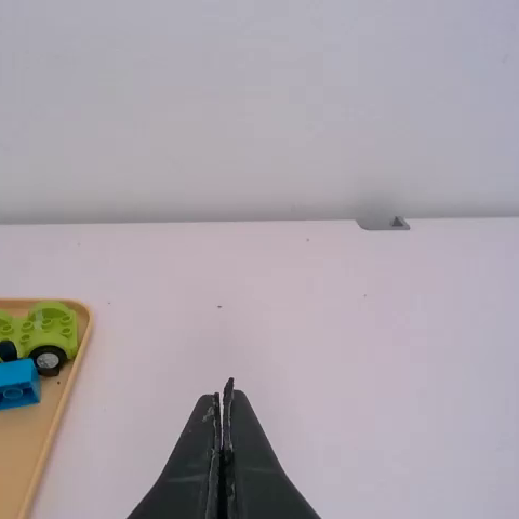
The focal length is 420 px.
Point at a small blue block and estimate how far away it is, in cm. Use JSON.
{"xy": [11, 383], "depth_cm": 29.7}
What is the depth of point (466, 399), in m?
0.321
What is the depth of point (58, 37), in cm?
46.6
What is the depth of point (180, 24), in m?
0.464
